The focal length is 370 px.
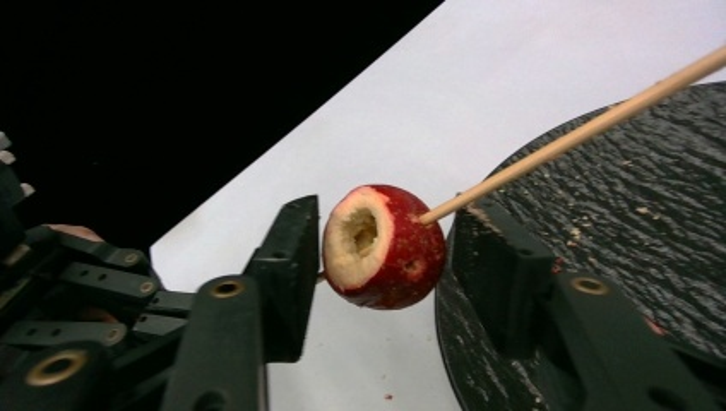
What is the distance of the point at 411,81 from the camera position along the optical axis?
395 millimetres

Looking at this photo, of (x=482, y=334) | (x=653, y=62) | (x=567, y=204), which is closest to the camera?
(x=482, y=334)

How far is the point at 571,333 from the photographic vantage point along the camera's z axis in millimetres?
61

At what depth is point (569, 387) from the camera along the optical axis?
2.49 inches

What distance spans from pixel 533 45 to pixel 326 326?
0.292m

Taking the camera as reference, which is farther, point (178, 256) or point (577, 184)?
point (178, 256)

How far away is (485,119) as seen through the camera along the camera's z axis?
29.1 centimetres

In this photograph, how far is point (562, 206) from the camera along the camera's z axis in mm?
189

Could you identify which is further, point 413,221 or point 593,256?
point 593,256

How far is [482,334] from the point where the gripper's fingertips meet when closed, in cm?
8.2

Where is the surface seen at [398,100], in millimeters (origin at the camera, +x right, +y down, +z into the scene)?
(38, -110, 383)

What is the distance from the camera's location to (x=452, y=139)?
0.294 metres

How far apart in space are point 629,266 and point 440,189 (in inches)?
5.00

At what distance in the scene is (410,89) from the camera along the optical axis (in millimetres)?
385

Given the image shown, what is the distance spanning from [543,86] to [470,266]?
24.1 cm

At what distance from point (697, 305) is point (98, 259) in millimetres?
256

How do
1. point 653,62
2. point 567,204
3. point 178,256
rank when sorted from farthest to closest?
1. point 178,256
2. point 653,62
3. point 567,204

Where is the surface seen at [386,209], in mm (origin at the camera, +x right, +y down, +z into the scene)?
(6, 1, 93)

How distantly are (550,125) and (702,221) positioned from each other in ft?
0.378

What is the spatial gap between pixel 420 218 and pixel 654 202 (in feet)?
0.463

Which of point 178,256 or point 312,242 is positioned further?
point 178,256

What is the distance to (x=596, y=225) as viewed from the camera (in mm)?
176

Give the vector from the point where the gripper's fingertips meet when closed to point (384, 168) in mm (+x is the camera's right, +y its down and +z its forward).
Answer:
(10, -40, 202)

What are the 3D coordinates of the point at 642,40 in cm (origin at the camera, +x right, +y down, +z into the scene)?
(19.8, -11.7, 25.9)

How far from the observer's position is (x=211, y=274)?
337 millimetres

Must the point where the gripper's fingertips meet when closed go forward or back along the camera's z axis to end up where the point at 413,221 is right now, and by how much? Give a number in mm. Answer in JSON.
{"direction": "back", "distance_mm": 21}

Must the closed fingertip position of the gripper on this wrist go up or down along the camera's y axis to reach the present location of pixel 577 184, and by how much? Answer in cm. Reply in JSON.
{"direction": "up", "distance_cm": 2.0}
